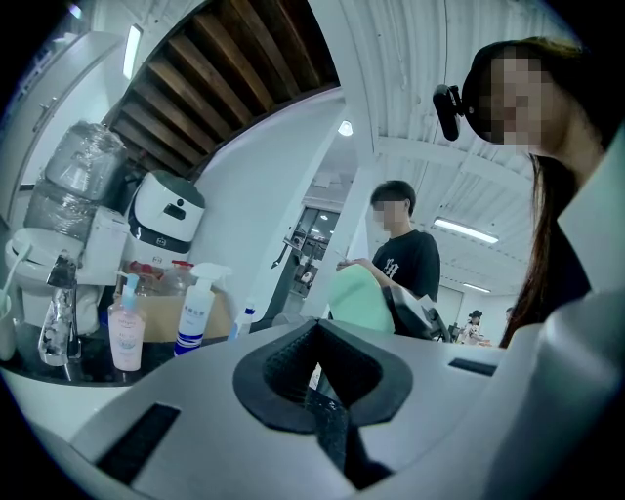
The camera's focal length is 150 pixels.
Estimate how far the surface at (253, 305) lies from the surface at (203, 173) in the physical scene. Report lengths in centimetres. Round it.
It comes to 225 centimeters.
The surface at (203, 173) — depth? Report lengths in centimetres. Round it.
The surface at (203, 173) sits about 167 centimeters away.
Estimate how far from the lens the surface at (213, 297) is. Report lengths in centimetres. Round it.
Looks like 29 centimeters.
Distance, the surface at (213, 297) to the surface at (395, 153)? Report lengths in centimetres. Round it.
205 centimeters
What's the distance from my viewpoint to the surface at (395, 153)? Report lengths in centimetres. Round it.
It's roughly 142 centimeters from the lens.
